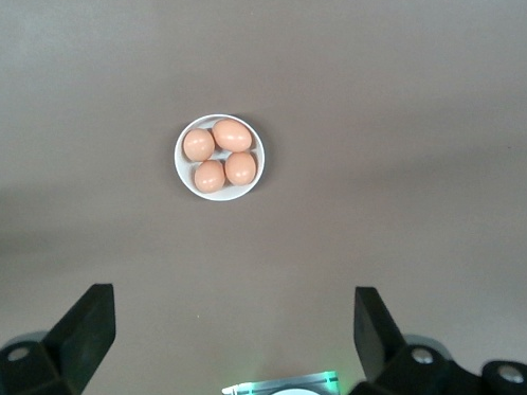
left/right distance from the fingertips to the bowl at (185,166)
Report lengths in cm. left 9.3
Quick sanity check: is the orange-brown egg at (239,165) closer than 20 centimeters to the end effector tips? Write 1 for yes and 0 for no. 0
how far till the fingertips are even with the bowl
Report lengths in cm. 39.4
